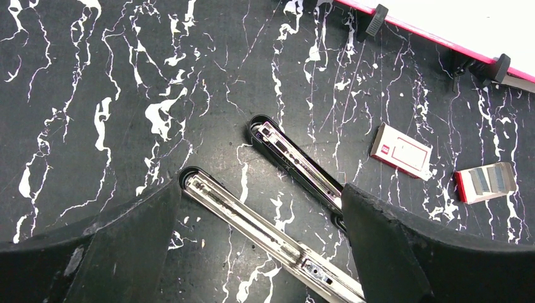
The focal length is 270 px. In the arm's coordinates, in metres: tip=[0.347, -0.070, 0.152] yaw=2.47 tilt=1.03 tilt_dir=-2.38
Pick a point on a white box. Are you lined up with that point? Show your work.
White box: pixel (396, 149)
Going straight down, the gripper lands at: (230, 189)
Error right in the image: about 0.190 m
Error up in the image: about 0.046 m
Image right, in the arm's axes = (cos(yaw), sin(yaw)) = (cos(2.47), sin(2.47)) = (-0.783, 0.622)
Image up, in the arm's axes = (-sin(yaw), cos(yaw)) = (-0.622, -0.783)
Move = error right * image right + error up * image up = 0.190 * (-0.783, 0.622) + 0.046 * (-0.622, -0.783) = (-0.177, 0.082) m
Goal = tip + move = (0.347, -0.070) + (-0.177, 0.082) = (0.170, 0.012) m
Length of the move = sqrt((-0.177)^2 + 0.082^2) = 0.195 m
Lined up (within 0.02 m)? 0.195 >= 0.02, so no
